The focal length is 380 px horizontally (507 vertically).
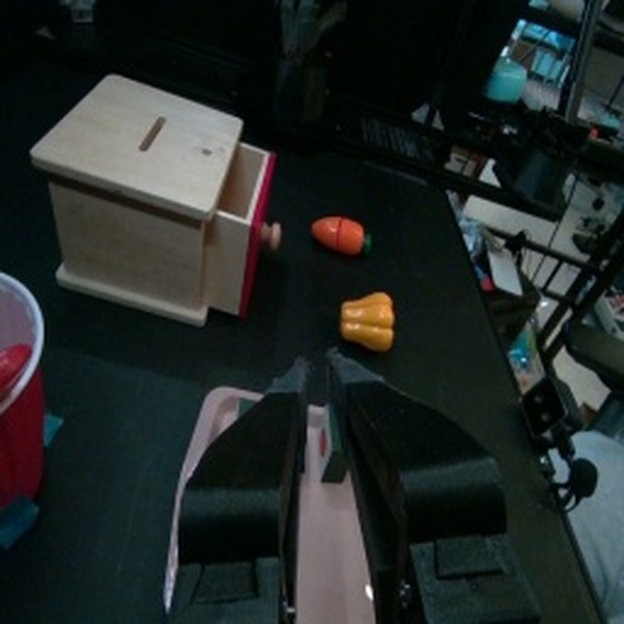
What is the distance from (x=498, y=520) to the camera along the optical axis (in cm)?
7.1

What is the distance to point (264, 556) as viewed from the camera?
69 mm

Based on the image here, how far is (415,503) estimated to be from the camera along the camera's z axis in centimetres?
7.1

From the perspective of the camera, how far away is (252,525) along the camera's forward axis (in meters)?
0.07

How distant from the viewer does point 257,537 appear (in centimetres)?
6.9

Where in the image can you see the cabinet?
[135,191]

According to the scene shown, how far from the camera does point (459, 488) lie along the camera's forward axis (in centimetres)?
7.2

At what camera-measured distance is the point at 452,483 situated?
7.2cm

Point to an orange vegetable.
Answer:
(340, 237)
